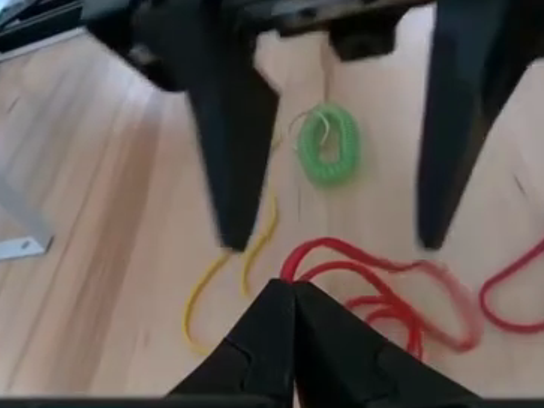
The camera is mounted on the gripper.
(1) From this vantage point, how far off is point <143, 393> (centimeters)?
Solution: The range from the camera to point <143, 393> is 20.8 centimeters.
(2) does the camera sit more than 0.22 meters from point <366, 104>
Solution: Yes
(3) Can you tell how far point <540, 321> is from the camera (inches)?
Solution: The distance from the camera to point <540, 321> is 7.0 inches.
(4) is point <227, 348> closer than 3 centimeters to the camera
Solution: No
